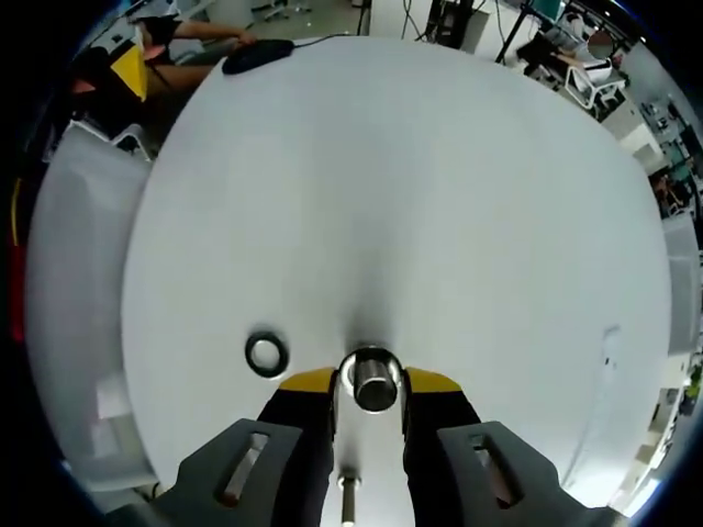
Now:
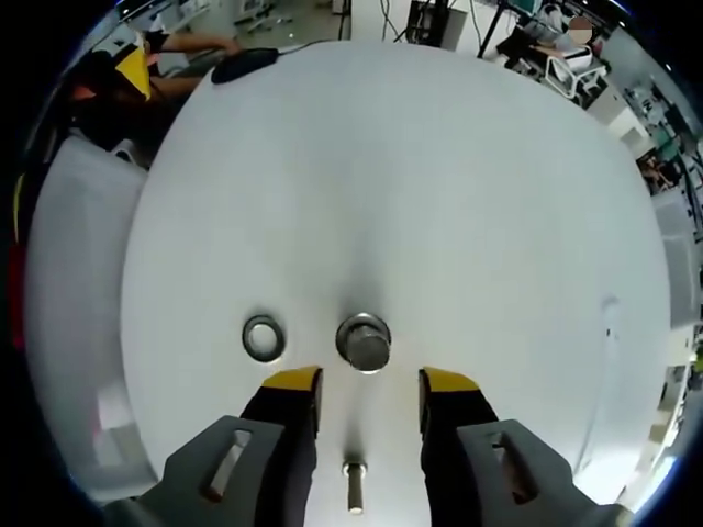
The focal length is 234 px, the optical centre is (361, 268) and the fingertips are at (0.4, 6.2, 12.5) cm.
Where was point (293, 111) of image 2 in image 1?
[307, 110]
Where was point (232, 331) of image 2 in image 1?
[234, 343]
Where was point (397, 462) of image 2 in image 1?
[388, 477]
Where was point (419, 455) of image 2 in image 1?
[401, 456]
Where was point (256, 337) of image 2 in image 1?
[259, 352]
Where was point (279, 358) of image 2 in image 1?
[282, 374]
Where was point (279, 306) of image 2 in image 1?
[282, 323]
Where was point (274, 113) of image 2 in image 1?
[286, 111]
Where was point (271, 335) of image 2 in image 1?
[274, 351]
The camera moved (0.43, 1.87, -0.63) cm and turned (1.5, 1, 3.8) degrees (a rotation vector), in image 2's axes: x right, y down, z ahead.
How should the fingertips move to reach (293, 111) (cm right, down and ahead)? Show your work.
In image 1: (307, 110)
Lens distortion: too large to triangulate
Estimated depth ≈ 20.1 cm
Right of the camera ≈ -7.2 cm
Down from the camera ≈ -16.8 cm
Offset = (right, down, depth) − fingertips = (-7.2, -16.8, 20.1) − (0.4, 6.2, 12.5) = (-7.6, -23.0, 7.6) cm
Between the fingers? no
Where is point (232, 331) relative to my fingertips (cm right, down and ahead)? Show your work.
In image 1: (234, 343)
Lens distortion: too large to triangulate
Estimated depth ≈ 15.4 cm
Right of the camera ≈ -9.8 cm
Down from the camera ≈ 4.8 cm
Offset = (right, down, depth) − fingertips = (-9.8, 4.8, 15.4) − (0.4, 6.2, 12.5) = (-10.2, -1.4, 2.9) cm
Between the fingers? no
